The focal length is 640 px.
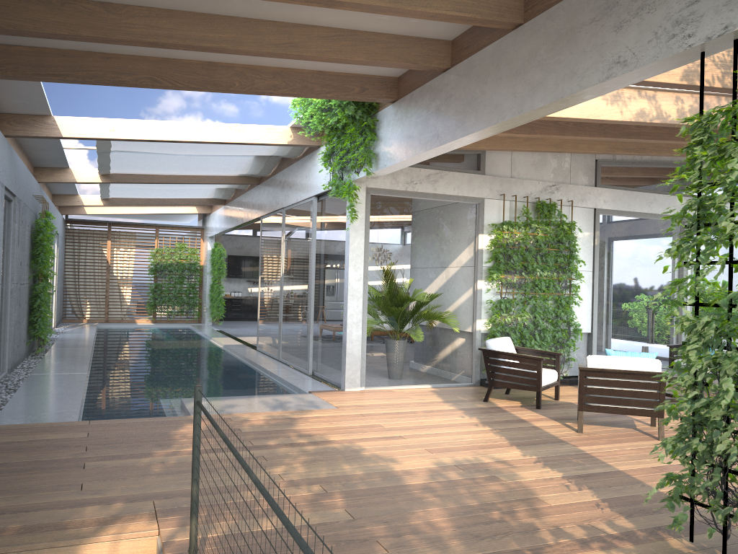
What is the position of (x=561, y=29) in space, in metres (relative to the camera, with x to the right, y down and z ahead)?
(1.34, -1.73, 4.47)

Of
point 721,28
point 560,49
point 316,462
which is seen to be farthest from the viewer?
point 316,462

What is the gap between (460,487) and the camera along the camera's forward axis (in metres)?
4.40

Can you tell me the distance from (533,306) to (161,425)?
548 cm

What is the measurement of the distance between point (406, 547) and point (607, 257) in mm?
7654

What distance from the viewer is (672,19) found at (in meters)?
3.57

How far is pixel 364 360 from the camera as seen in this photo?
27.4 feet

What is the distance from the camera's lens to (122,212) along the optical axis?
18.5 metres

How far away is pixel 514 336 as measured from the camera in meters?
8.92

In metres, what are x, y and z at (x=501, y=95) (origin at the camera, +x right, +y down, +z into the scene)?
(1.06, -1.45, 5.13)

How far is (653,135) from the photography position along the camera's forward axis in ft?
27.6

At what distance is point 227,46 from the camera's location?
17.0 ft

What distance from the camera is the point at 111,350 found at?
12.7m

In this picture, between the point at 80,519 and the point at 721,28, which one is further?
the point at 80,519

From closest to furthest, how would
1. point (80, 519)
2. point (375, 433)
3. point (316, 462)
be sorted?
1. point (80, 519)
2. point (316, 462)
3. point (375, 433)

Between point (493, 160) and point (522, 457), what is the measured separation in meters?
5.03

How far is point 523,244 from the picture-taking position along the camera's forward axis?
9025mm

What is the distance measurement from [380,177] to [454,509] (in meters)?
5.26

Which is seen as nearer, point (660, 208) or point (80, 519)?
point (80, 519)

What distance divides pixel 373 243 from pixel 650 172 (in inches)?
196

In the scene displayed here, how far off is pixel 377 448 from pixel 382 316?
10.6 ft

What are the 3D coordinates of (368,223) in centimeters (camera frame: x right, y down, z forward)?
(0, -70, 838)

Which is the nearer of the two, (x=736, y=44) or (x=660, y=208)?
(x=736, y=44)
